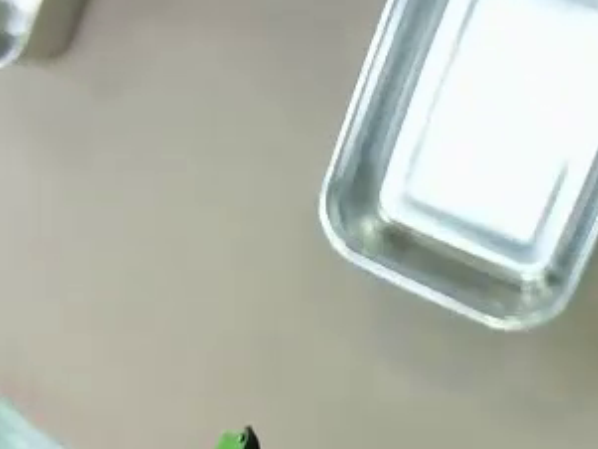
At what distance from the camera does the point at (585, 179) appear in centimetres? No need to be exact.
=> I'd estimate 33 centimeters.
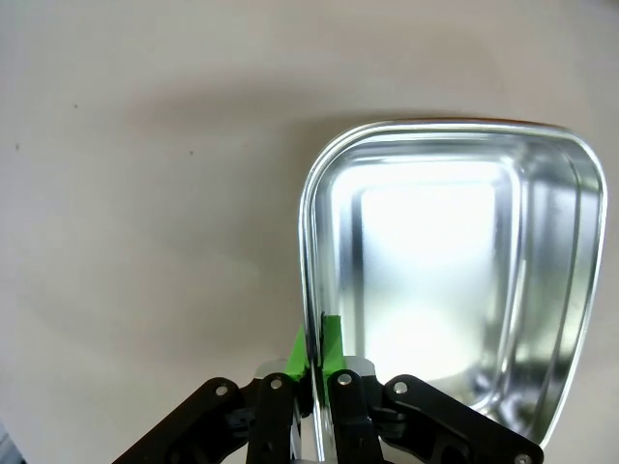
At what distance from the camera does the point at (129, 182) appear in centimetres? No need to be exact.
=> I'd estimate 16 centimeters.
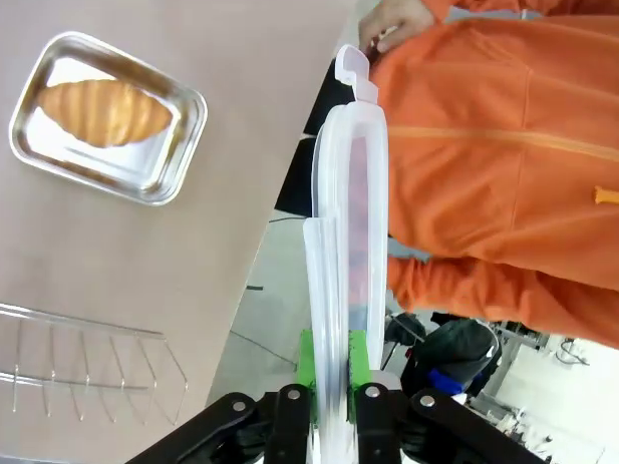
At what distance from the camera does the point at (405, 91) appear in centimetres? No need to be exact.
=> I'd estimate 43 centimeters.
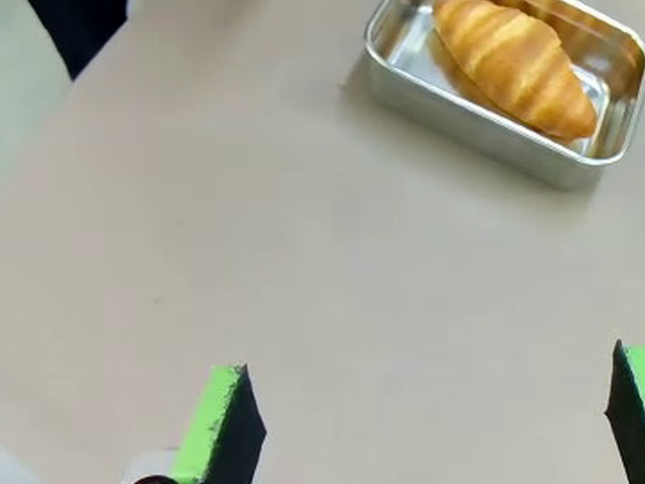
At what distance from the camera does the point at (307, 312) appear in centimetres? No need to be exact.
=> I'd estimate 38 centimeters.
